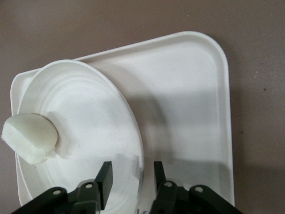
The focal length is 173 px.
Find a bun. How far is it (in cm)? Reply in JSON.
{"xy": [30, 137], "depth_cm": 19.5}
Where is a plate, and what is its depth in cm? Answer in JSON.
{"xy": [85, 116], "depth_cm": 20.3}
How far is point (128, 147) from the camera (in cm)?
17.9
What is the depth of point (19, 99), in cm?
27.0
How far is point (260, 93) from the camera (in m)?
0.13
